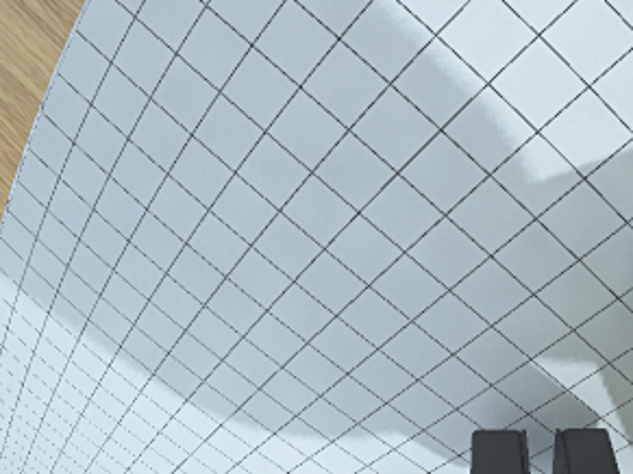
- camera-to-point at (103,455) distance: 16 centimeters
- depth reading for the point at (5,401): 17 centimeters
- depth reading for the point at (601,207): 8 centimeters
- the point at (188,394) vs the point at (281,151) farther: the point at (188,394)
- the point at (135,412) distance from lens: 14 centimeters
